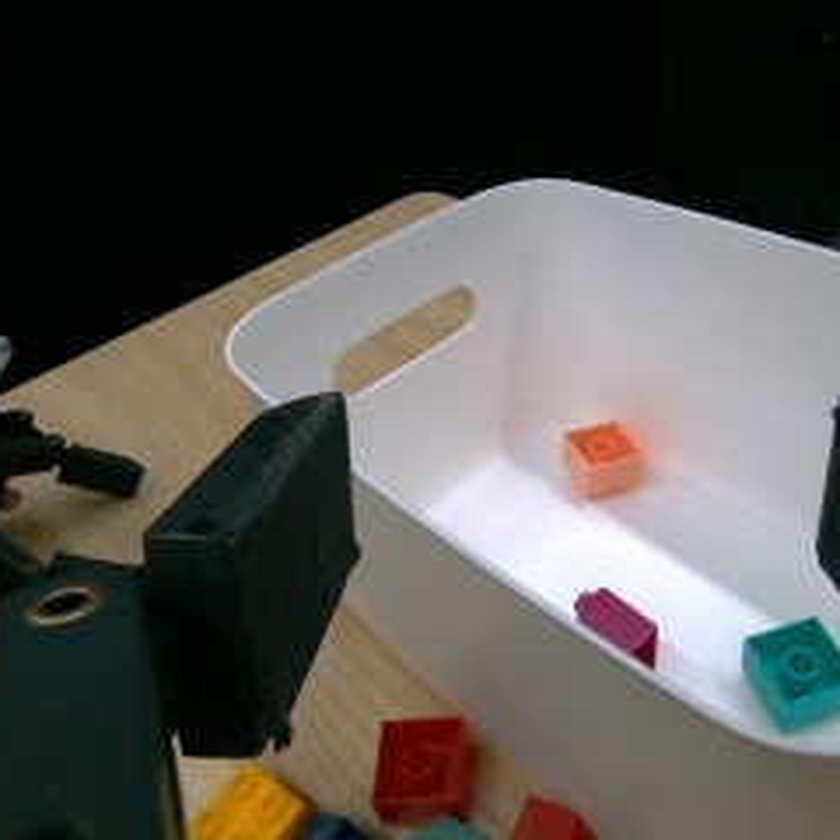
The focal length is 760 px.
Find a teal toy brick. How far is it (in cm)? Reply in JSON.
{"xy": [799, 673], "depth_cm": 29.5}
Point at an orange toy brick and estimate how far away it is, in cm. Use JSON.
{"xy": [603, 456], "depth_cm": 38.3}
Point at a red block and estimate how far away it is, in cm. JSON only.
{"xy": [421, 768], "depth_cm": 28.3}
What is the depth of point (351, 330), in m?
0.324
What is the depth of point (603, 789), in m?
0.222
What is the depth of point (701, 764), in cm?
16.6
